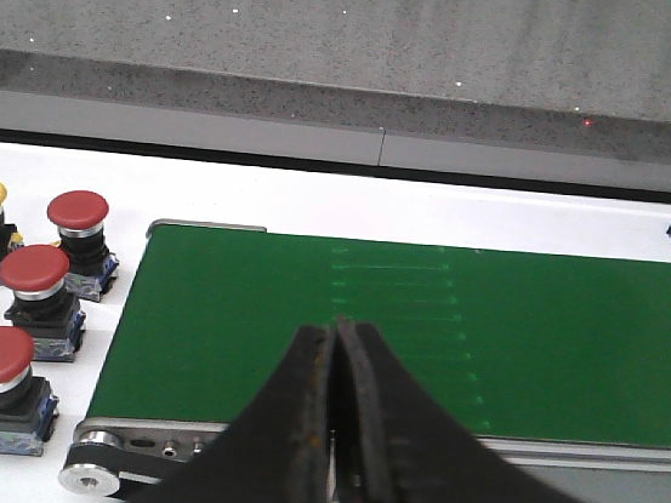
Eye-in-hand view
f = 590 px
Q1. How do the spot at pixel (415,389) and the spot at pixel (534,485) compare, which is closer to the camera?
A1. the spot at pixel (534,485)

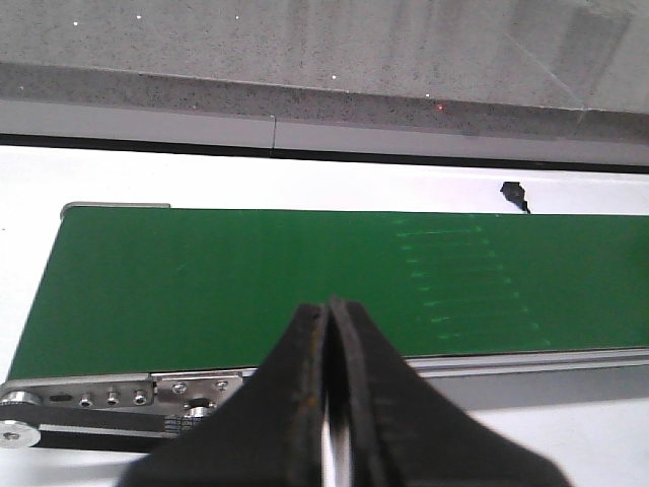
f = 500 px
Q2. How do the spot at pixel (323,381) and the spot at pixel (297,426) compare, which is closer to the camera?
A2. the spot at pixel (297,426)

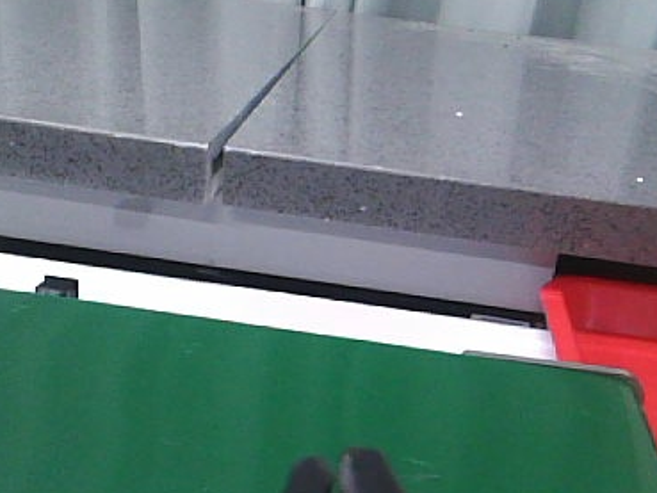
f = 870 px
Q3. How do the spot at pixel (48,435) and the spot at pixel (458,356) compare, which is closer to the camera?
A3. the spot at pixel (48,435)

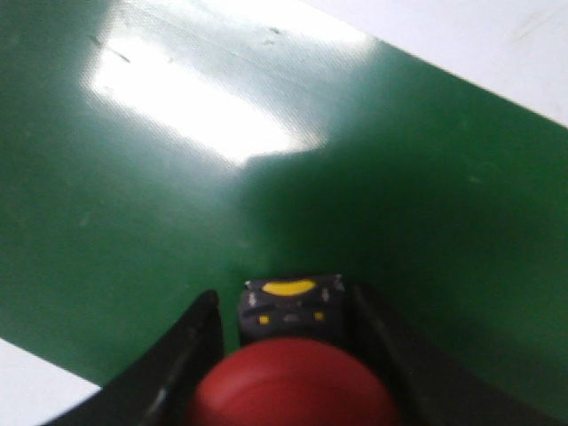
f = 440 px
Q4. How do the spot at pixel (32,200) and the spot at pixel (447,393) compare, which is closer to the camera?
A4. the spot at pixel (447,393)

